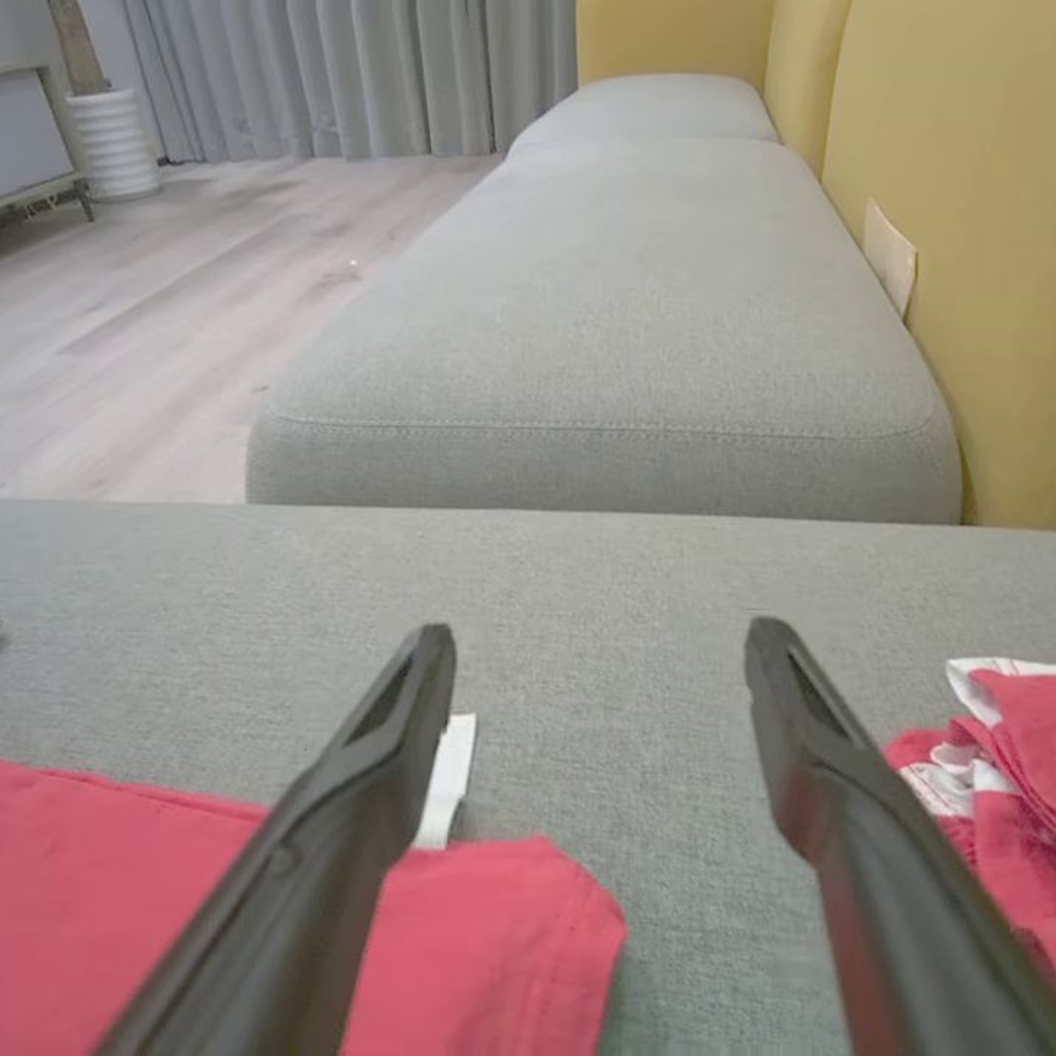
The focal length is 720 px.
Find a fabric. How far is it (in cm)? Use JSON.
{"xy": [695, 379], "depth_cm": 53.2}
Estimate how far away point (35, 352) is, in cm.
158.7
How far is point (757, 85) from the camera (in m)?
2.242
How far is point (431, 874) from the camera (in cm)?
19.3
